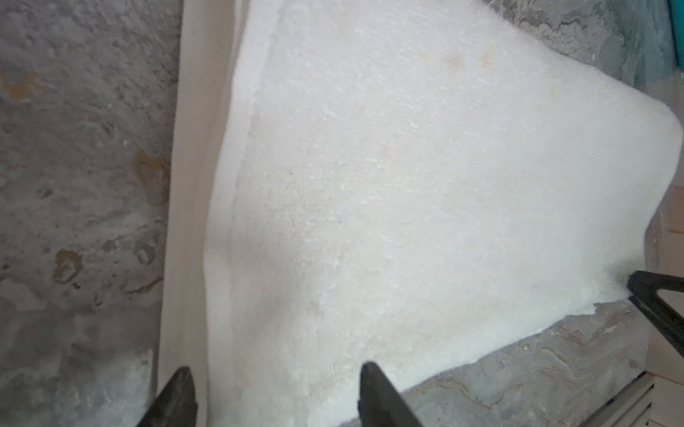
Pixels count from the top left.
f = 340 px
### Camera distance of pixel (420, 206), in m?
0.152 m

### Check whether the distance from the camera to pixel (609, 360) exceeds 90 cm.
no

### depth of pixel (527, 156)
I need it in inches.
8.3 in

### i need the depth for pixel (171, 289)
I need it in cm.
10.3 cm

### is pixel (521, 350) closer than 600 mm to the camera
yes

